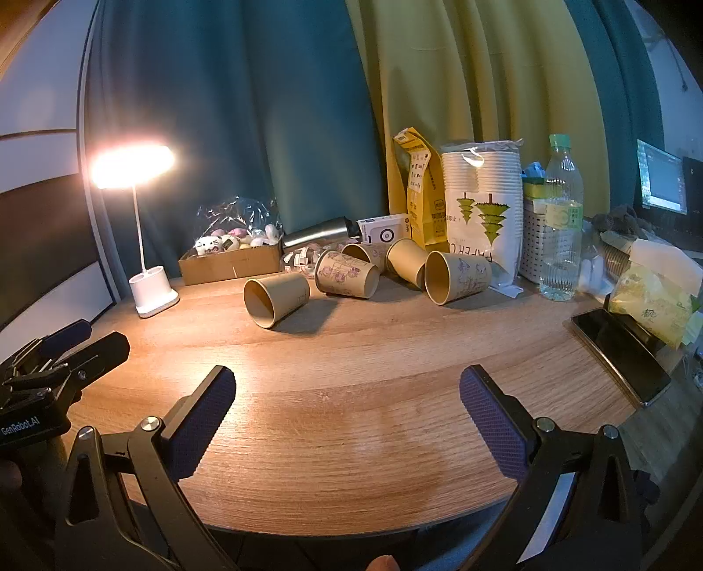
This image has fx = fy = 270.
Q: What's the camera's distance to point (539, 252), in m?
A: 0.347
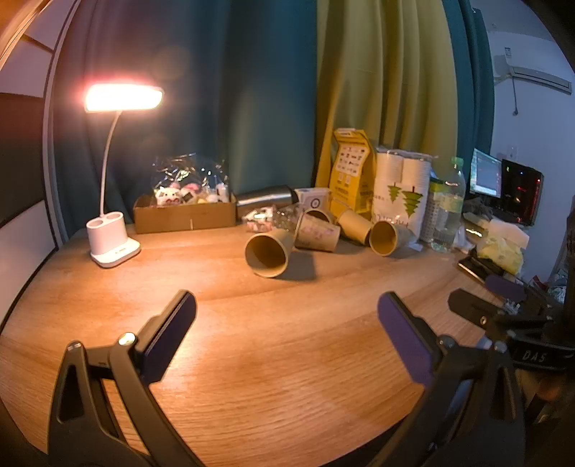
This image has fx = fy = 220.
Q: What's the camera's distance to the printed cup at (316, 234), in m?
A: 0.425
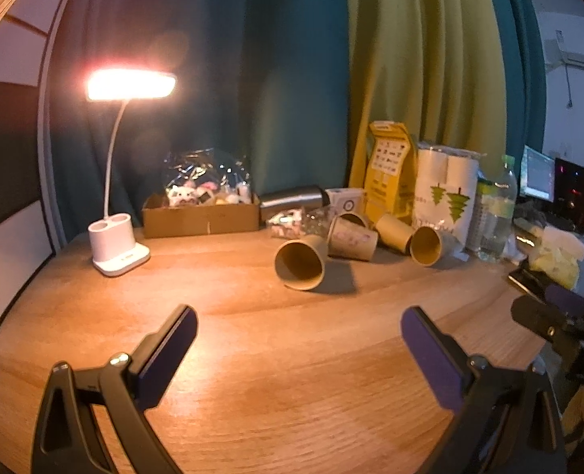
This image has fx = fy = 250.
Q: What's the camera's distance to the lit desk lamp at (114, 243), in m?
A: 0.347
